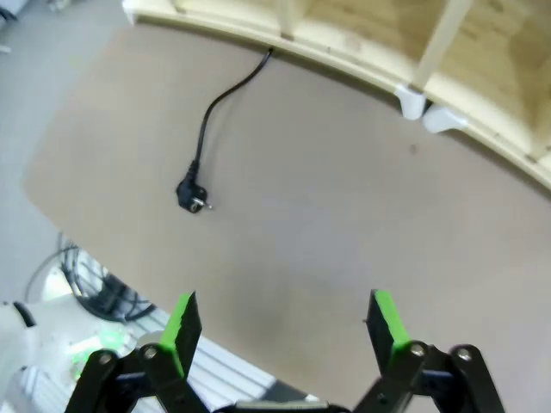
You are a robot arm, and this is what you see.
Query: Under 70 cm from the camera, pixel (287, 308)?
Result: Yes.
Query: From this vantage point, how far off is pixel (32, 277)? Tell me briefly.
Result: Somewhere near 64.9 cm.
Query: From where this photo was taken, how far away is pixel (416, 70)? Answer in a sentence.
Result: It's 34.6 cm away.
